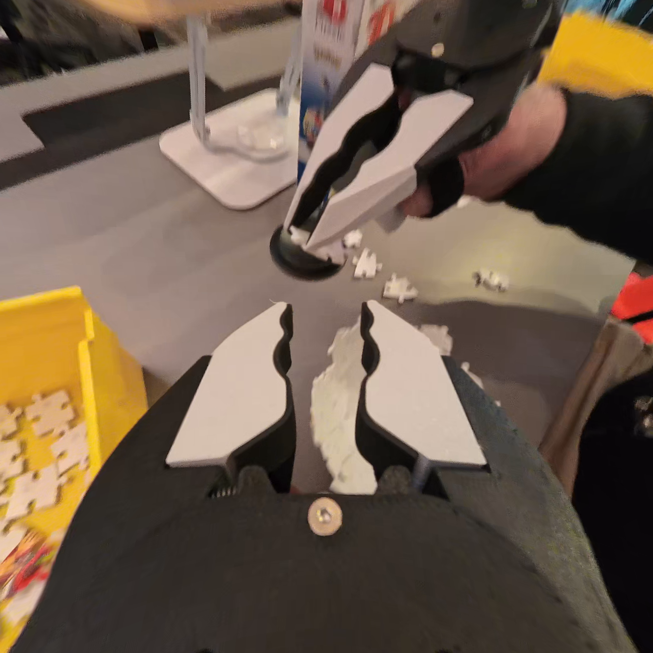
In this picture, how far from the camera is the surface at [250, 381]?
Roughly 8.2cm
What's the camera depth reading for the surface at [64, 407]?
Roughly 21.8cm
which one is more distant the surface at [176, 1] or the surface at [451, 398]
The surface at [176, 1]
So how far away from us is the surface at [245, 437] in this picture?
Roughly 6.6cm
